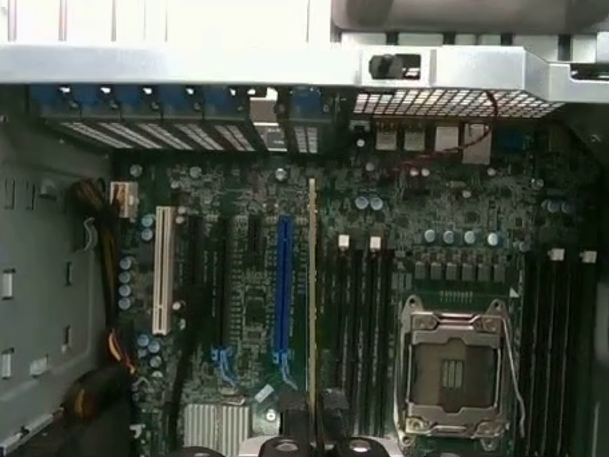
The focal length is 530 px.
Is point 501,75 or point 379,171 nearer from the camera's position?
point 501,75

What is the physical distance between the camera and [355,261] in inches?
13.95

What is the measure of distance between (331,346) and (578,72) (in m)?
0.218

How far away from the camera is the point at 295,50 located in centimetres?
20.9

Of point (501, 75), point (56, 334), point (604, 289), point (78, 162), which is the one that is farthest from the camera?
point (604, 289)

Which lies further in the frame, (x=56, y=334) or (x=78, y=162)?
(x=78, y=162)

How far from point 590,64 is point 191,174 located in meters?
0.241

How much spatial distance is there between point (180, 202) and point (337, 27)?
165 millimetres

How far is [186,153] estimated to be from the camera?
362mm

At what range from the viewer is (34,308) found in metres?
0.267

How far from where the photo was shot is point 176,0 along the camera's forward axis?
38.0 centimetres

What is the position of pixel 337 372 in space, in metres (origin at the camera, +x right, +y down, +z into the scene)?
(0.022, 0.098, 0.355)

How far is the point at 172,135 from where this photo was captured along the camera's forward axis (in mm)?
300

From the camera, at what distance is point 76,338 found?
0.317m

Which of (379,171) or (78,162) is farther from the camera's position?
(379,171)

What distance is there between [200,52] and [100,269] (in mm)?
194

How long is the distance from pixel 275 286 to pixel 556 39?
0.855ft

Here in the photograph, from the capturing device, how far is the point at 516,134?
1.132 feet

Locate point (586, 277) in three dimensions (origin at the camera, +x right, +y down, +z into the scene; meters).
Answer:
(0.187, 0.032, 0.351)

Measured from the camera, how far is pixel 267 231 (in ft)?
1.177

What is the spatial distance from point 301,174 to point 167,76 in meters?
0.160

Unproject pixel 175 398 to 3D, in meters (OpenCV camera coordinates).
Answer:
(-0.089, 0.117, 0.355)

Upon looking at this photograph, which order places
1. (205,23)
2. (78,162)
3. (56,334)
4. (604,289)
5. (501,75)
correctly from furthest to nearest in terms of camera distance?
(205,23), (604,289), (78,162), (56,334), (501,75)
